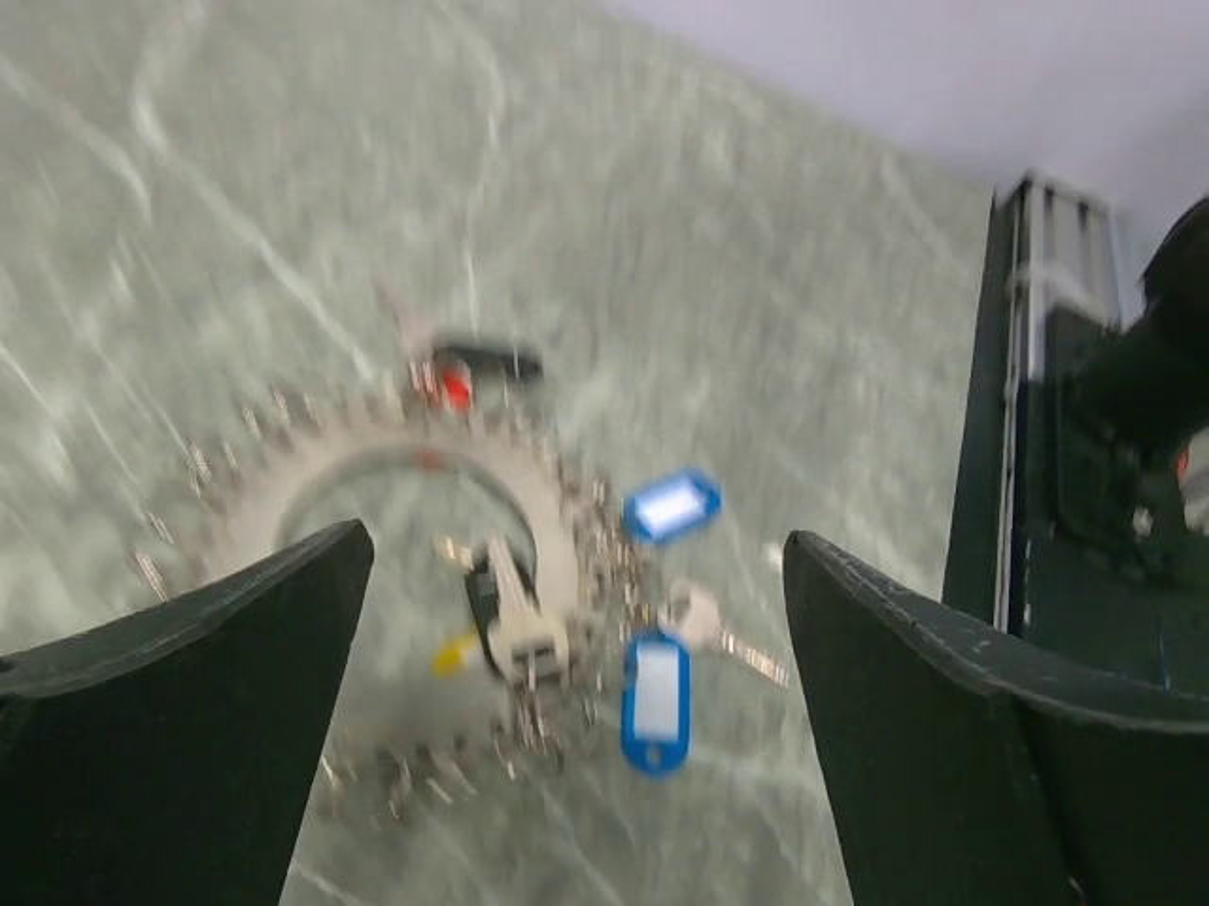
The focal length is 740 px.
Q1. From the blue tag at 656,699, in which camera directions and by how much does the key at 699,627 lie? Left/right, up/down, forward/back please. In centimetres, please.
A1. right 1.8 centimeters; up 1.8 centimeters; forward 2.4 centimeters

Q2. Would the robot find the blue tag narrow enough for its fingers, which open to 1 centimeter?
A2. no

